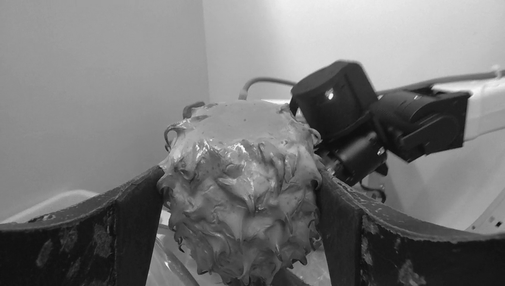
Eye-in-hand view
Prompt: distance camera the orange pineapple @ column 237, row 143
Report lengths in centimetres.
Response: Maybe 11.8 cm.

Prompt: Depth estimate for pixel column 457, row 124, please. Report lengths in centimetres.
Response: 24.4 cm from the camera.

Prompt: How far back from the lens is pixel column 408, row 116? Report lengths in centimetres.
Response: The depth is 24.4 cm.

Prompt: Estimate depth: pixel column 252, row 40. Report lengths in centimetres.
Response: Somewhere near 76.4 cm.

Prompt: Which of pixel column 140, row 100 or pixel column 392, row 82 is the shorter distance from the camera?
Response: Pixel column 392, row 82 is nearer.

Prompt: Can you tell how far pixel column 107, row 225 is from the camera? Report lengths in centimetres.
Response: Approximately 8.5 cm.

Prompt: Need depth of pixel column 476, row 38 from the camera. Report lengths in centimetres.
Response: Its depth is about 50.5 cm.

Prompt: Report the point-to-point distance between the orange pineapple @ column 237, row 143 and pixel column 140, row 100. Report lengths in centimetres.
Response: I'd say 66.5 cm.

